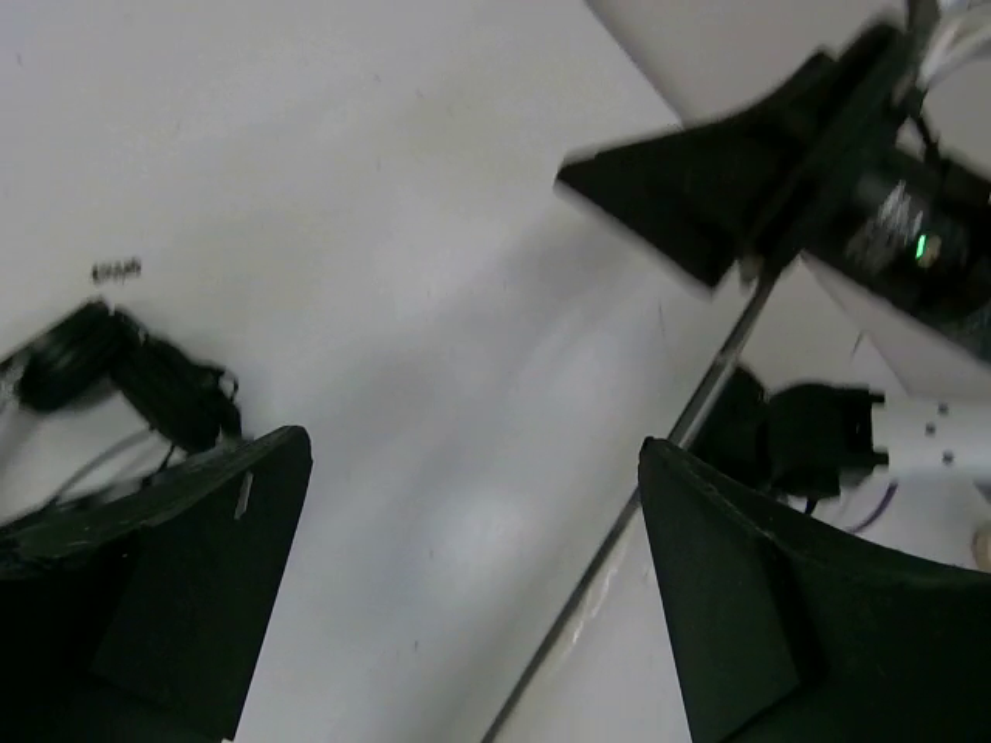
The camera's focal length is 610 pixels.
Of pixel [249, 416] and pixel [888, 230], pixel [888, 230] is higher.
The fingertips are 27.8 centimeters off the table.
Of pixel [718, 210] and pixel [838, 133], pixel [718, 210] is lower.
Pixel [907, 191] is 30.3 centimeters above the table.
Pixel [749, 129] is 28.8 centimeters above the table.
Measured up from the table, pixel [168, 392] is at 6.4 centimeters.
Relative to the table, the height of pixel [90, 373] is 5.6 centimeters.
